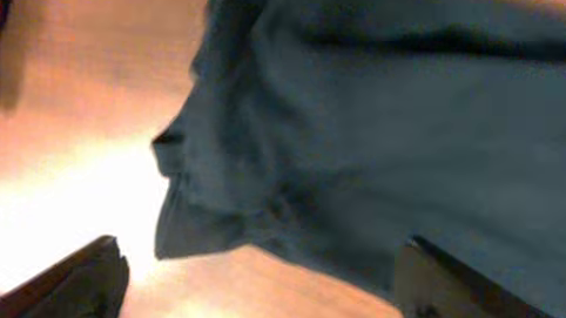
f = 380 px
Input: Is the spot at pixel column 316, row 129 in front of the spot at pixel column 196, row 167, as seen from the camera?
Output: Yes.
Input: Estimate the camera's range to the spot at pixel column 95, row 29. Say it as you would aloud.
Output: Thirty-one centimetres.
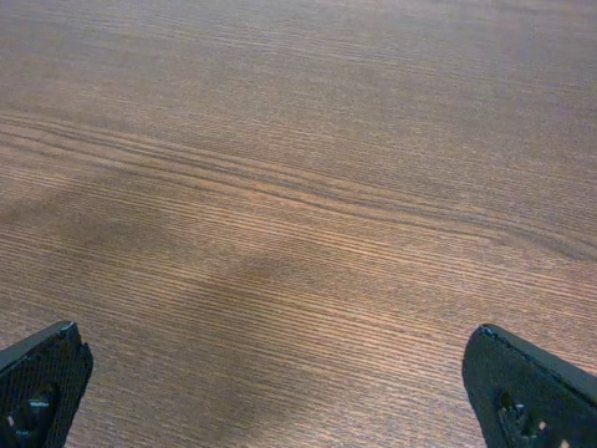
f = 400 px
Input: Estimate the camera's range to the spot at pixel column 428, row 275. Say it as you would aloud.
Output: Twenty-four centimetres.
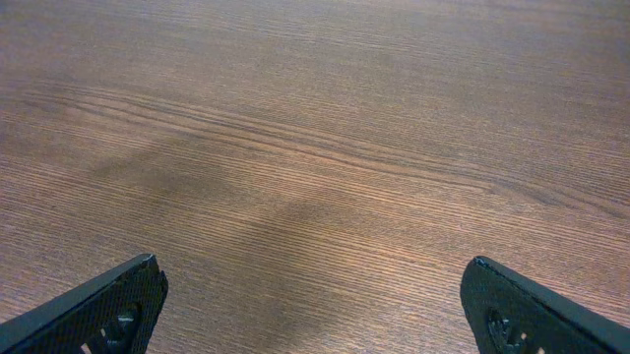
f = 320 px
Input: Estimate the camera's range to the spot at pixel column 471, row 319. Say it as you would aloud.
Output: Nine centimetres.
